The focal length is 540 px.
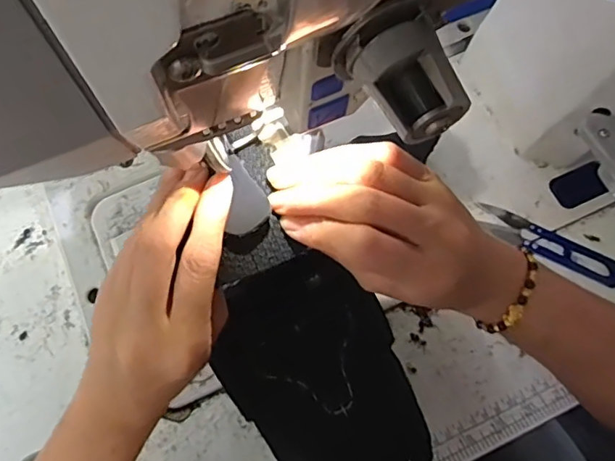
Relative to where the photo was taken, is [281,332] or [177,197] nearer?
[177,197]

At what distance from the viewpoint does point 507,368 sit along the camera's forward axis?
0.406m

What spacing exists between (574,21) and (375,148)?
0.206 metres

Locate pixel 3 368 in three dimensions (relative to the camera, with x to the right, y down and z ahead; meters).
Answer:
(-0.234, 0.105, 0.410)

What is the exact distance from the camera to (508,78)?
16.86 inches

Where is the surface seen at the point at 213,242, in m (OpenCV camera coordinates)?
(-0.042, 0.005, 0.237)

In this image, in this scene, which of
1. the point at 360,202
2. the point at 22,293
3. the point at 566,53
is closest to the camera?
the point at 360,202

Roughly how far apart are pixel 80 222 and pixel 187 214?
232 millimetres

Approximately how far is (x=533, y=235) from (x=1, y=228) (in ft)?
1.460

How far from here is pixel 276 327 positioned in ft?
1.116

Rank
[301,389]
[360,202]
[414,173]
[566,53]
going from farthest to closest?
[566,53] → [301,389] → [414,173] → [360,202]

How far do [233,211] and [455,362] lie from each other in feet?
0.779

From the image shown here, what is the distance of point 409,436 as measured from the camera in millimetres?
323

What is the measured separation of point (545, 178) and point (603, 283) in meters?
0.093

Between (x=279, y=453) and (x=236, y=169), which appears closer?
(x=236, y=169)

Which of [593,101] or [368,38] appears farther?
[593,101]

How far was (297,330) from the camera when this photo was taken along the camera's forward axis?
0.339 m

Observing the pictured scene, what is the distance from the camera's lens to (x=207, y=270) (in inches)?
9.22

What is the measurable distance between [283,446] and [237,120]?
21.2 cm

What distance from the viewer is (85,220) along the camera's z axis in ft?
1.422

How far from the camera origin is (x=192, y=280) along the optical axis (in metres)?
0.232

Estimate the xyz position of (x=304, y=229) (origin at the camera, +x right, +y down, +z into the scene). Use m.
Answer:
(-0.002, -0.001, 0.238)

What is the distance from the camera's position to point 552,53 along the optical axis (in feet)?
1.246
